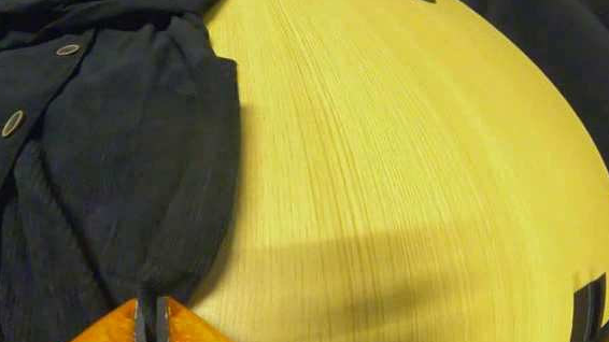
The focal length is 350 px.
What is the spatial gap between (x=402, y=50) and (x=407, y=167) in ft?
0.693

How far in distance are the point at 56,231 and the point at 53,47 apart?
0.713 ft

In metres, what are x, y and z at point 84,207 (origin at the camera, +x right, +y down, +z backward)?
(-0.102, 0.019, -0.143)

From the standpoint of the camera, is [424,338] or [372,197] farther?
[372,197]

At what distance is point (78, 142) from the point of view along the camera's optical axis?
0.167 meters

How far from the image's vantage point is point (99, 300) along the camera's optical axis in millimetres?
115

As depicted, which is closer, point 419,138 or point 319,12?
point 419,138

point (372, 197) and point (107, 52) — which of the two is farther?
point (107, 52)

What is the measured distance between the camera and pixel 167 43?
0.254 m

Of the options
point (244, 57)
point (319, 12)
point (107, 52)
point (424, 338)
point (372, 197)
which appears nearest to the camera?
point (424, 338)

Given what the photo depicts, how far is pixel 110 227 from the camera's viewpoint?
0.140m

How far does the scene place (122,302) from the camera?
0.400ft

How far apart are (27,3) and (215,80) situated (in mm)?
218

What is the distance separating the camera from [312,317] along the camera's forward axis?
14.7cm

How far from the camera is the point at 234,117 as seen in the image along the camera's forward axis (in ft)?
0.667

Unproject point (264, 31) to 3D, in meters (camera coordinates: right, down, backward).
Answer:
(-0.028, -0.158, -0.335)

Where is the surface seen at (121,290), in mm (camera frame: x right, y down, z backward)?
(-72, 57, -124)

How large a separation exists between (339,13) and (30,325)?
0.465 meters

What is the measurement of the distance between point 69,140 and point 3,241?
0.078m

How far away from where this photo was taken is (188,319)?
0.112 meters

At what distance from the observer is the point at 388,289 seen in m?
0.167

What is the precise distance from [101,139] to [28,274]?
96mm

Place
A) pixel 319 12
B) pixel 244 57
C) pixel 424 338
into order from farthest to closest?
pixel 319 12
pixel 244 57
pixel 424 338
